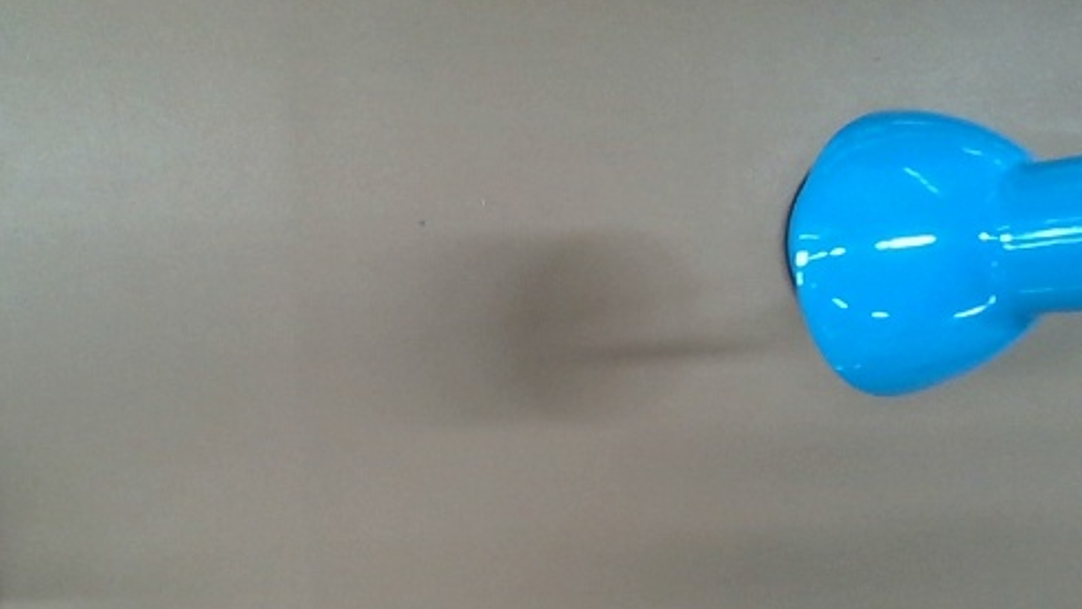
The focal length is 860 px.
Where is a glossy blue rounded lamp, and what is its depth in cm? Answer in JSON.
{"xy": [934, 240], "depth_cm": 31.8}
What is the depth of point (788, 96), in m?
0.55
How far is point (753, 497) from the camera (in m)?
0.59
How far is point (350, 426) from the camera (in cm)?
58.3
